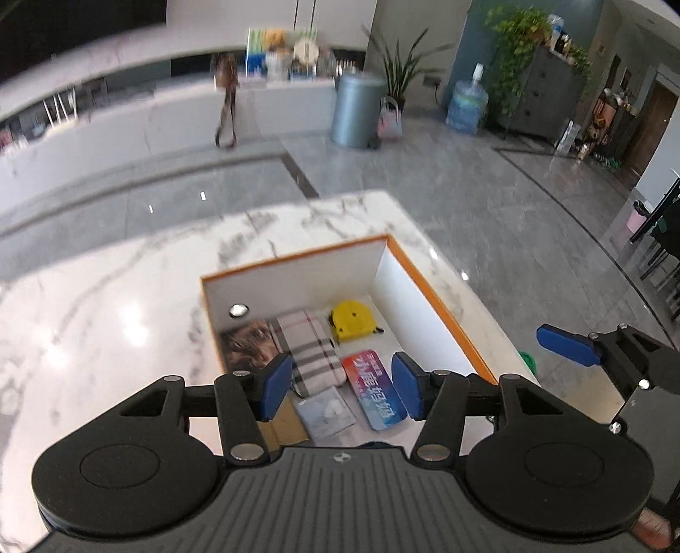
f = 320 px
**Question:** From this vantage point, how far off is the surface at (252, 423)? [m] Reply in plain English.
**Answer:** The depth at the surface at (252, 423) is 0.07 meters.

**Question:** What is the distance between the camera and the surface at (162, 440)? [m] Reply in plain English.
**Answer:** The range from the camera to the surface at (162, 440) is 0.06 meters.

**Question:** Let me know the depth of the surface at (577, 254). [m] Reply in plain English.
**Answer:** Seen from the camera, the surface at (577, 254) lies at a depth of 1.35 meters.

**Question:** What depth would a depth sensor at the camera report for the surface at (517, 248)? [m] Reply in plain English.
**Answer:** The camera is separated from the surface at (517, 248) by 1.26 meters.

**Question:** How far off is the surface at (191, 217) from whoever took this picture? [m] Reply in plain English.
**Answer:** The distance between the lens and the surface at (191, 217) is 1.06 meters.

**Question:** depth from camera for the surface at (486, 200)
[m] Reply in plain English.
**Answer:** In camera coordinates, the surface at (486, 200) has a depth of 1.47 meters.

